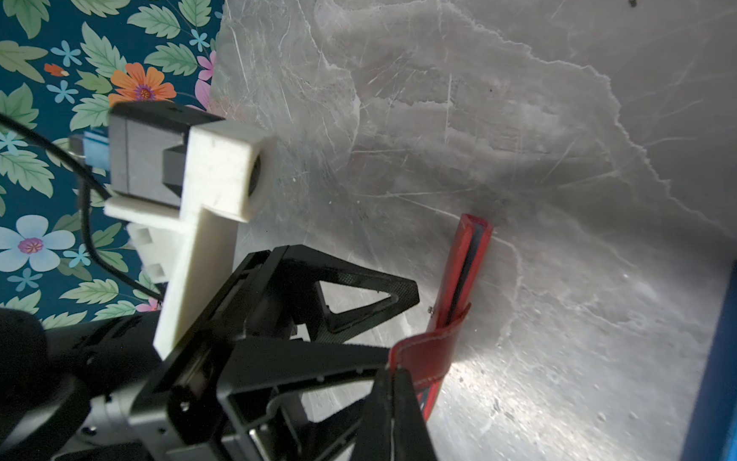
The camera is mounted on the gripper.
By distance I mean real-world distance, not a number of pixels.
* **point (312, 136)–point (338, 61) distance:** 8cm
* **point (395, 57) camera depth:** 25cm
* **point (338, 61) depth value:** 30cm
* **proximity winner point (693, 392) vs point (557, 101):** point (693, 392)
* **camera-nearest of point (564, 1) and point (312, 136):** point (564, 1)
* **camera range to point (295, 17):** 35cm
